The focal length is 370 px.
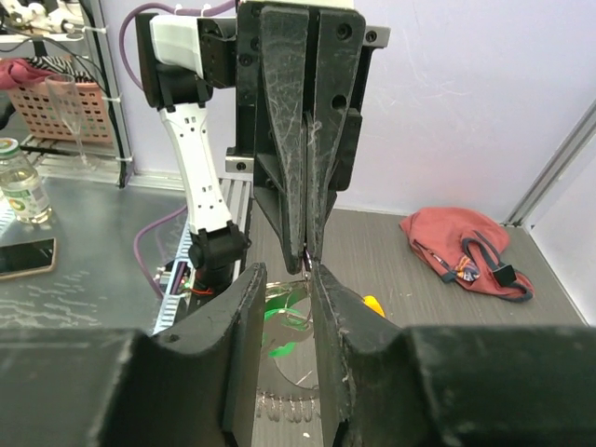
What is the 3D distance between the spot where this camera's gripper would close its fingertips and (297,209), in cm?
3.3

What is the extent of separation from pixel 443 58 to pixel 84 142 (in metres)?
0.823

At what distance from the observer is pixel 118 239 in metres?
0.729

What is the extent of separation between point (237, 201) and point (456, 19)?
0.570 meters

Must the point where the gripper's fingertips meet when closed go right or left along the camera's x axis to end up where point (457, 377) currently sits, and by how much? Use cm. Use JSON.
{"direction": "right", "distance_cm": 1.7}

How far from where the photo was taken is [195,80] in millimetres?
519

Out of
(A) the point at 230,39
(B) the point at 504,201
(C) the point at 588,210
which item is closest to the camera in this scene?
(A) the point at 230,39

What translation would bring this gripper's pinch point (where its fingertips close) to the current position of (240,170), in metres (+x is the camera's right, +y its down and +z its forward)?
(-0.030, -0.053, 0.077)

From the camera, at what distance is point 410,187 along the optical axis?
36.34 inches

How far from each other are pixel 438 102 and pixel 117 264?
2.379 ft

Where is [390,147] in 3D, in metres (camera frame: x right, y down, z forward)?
(0.226, -0.185, 0.845)

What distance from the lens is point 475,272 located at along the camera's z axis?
2.427 ft

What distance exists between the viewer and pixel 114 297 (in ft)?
2.088

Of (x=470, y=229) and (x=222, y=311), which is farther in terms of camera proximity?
(x=470, y=229)

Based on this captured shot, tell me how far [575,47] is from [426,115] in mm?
287

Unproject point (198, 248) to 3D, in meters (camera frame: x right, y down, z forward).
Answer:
(-0.149, 0.033, 0.579)

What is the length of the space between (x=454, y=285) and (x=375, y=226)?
0.705 ft

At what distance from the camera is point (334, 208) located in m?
0.893

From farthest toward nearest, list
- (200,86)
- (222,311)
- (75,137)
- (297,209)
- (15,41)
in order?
(75,137), (15,41), (200,86), (297,209), (222,311)

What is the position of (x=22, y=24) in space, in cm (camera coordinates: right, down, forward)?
(-76.9, -57.8, 103.3)

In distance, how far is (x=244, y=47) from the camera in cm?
18.0

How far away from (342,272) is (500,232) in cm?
40.9

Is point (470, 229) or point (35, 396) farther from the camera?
point (470, 229)

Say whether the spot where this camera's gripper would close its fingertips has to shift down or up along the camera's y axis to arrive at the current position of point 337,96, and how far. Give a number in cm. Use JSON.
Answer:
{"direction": "up", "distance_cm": 8.1}

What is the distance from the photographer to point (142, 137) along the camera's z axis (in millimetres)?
814

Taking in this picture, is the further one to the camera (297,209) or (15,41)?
(15,41)

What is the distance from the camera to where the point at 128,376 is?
0.114 ft
